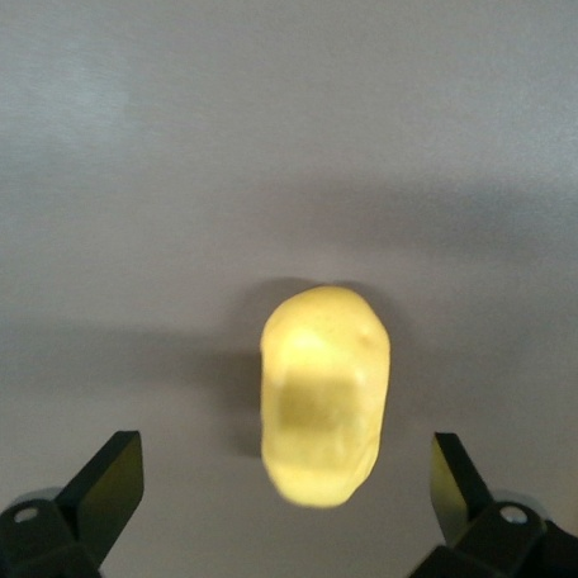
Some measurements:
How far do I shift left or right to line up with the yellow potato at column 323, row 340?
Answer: 12 mm to the right
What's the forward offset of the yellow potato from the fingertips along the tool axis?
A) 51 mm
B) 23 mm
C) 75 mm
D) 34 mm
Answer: B
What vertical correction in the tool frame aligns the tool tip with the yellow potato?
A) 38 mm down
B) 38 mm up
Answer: B
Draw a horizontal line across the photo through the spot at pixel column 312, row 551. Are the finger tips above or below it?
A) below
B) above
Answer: B
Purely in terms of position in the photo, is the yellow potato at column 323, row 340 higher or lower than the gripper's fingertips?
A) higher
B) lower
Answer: A
